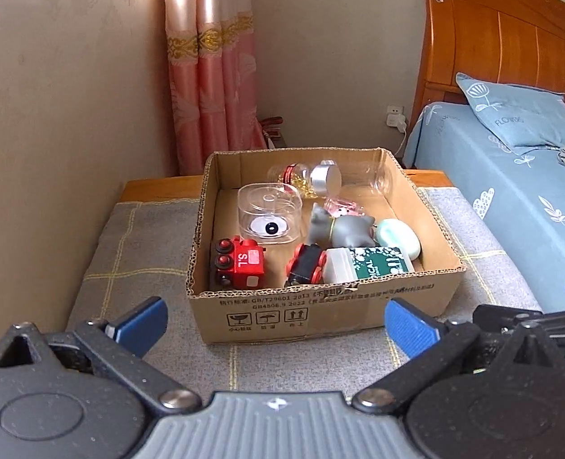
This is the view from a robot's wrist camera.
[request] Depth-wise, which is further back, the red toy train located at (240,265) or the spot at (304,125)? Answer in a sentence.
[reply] Comparing how far the red toy train located at (240,265) and the spot at (304,125) are from the camera, the farther is the spot at (304,125).
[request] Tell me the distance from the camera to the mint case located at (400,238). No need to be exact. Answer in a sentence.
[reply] The camera's distance to the mint case located at (400,238) comes out to 14 in.
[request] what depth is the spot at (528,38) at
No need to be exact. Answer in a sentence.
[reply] The range from the camera to the spot at (528,38) is 41 in.
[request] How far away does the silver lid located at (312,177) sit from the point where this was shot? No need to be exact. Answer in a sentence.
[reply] The camera is separated from the silver lid located at (312,177) by 16 in.
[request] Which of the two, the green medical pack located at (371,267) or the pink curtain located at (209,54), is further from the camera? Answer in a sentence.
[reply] Between the green medical pack located at (371,267) and the pink curtain located at (209,54), the greater distance from the camera belongs to the pink curtain.
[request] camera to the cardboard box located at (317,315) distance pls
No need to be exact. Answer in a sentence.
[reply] Seen from the camera, the cardboard box located at (317,315) lies at a depth of 11 in.
